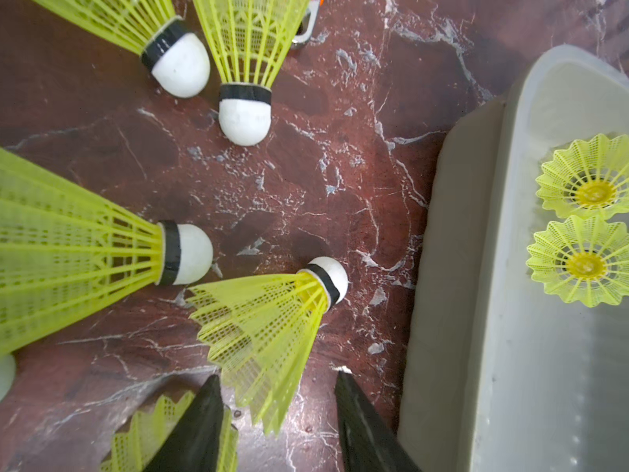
How close are the fingertips to the neon yellow-green shuttlecock at (590, 261), distance-wise? 296 millimeters
